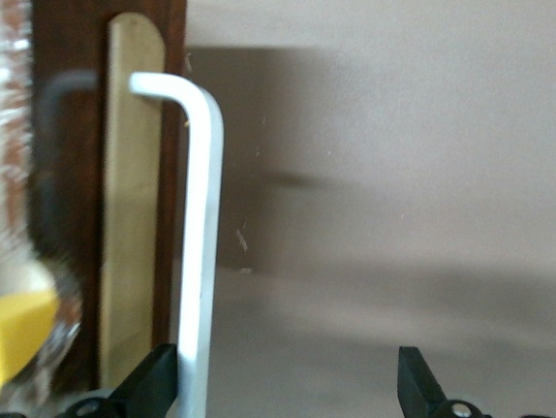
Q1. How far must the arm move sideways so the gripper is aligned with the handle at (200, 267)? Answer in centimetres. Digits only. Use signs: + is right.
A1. -3.1

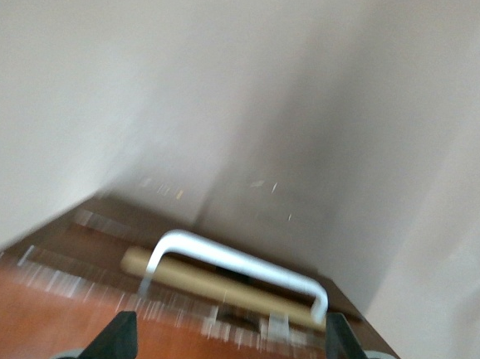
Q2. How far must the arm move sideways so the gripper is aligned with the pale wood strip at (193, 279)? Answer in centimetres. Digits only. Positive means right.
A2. -3.7

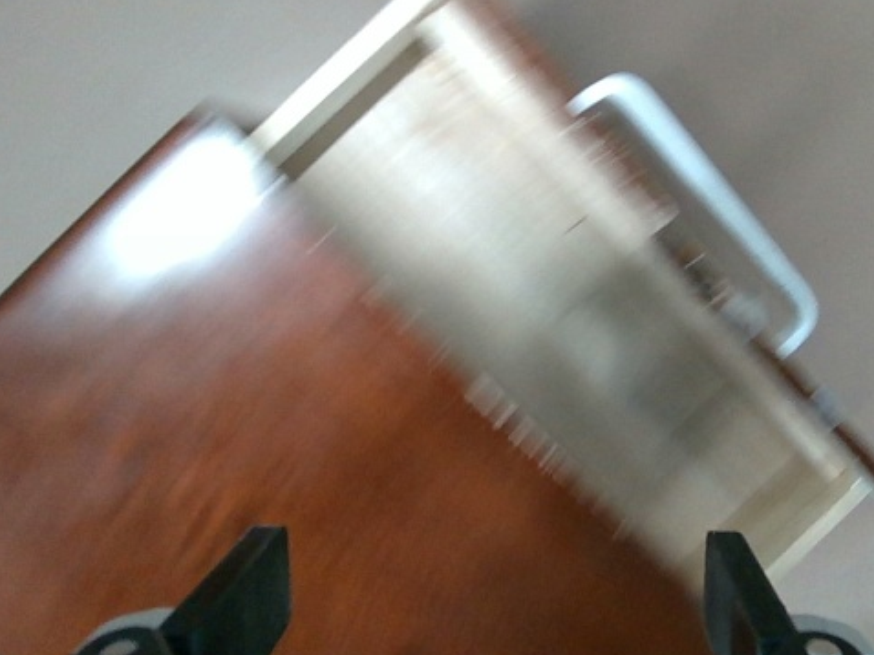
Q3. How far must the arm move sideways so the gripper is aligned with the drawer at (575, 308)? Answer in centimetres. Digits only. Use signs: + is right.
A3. +2.6

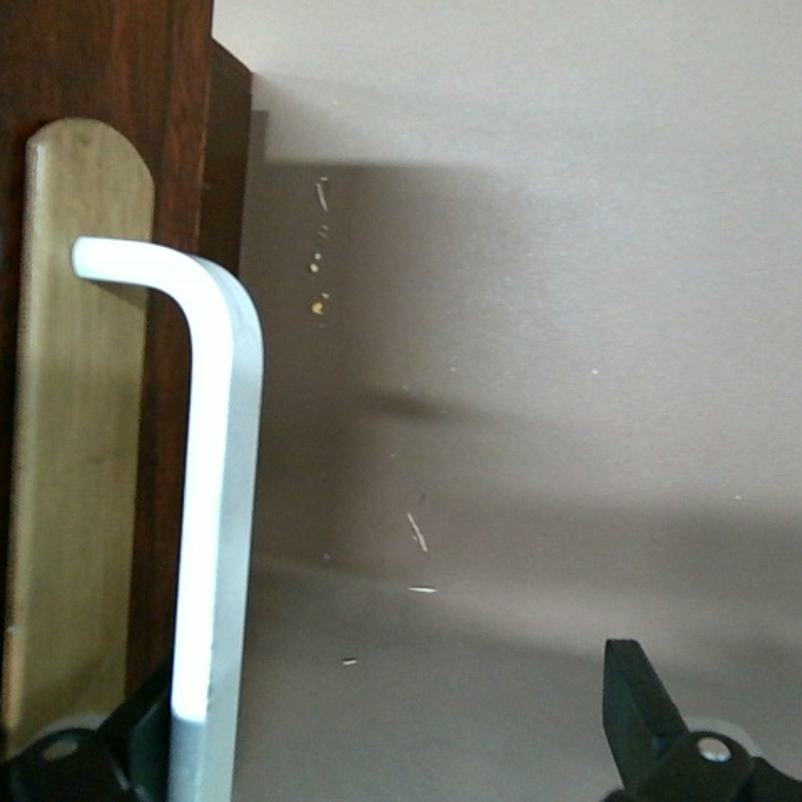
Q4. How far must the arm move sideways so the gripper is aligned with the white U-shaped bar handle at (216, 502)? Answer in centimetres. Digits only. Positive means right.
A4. -3.1

